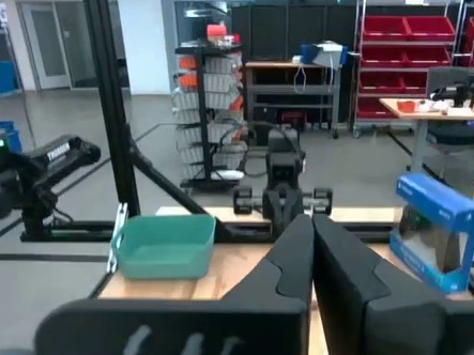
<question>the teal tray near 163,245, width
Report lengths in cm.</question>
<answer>About 19.9cm.</answer>
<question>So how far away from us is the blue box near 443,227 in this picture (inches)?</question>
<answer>About 23.7in.</answer>
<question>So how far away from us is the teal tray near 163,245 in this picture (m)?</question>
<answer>About 0.777m.</answer>
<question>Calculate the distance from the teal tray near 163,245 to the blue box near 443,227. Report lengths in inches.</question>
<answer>About 22.7in.</answer>
